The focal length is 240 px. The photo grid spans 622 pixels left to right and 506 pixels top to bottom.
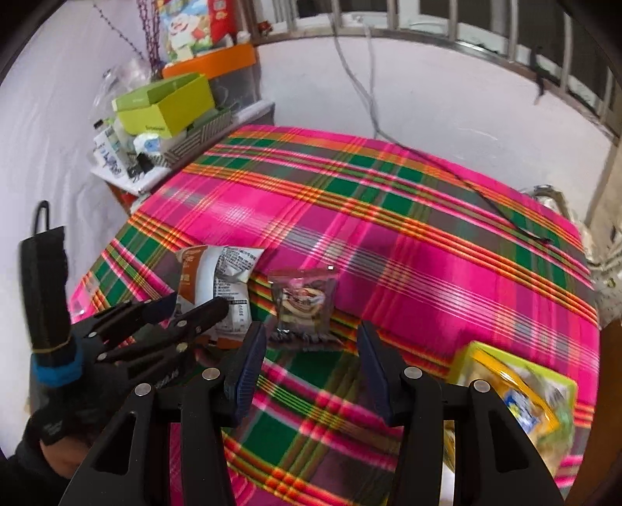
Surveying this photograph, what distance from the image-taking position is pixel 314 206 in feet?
0.942

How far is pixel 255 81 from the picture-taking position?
569 mm

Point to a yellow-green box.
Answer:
(517, 393)

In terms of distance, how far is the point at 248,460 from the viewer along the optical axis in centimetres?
13.7

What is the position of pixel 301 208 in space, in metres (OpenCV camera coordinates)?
(-0.011, -0.069, 0.287)

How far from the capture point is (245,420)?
0.517 feet

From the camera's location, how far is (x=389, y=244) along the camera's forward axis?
0.243m

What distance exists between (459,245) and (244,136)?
45.1 centimetres

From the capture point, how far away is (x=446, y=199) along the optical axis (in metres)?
0.277

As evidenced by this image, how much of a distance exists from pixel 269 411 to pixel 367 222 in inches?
8.47

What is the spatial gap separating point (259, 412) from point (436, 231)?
0.258 metres

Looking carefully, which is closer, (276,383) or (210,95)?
(276,383)

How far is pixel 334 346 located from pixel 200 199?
29.0 centimetres

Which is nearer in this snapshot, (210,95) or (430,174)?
(430,174)

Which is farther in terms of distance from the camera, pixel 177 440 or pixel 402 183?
pixel 402 183

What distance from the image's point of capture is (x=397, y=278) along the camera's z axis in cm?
21.8

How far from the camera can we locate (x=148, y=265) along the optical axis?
263 millimetres

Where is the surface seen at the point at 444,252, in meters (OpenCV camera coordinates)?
(0.146, -0.014, 0.230)
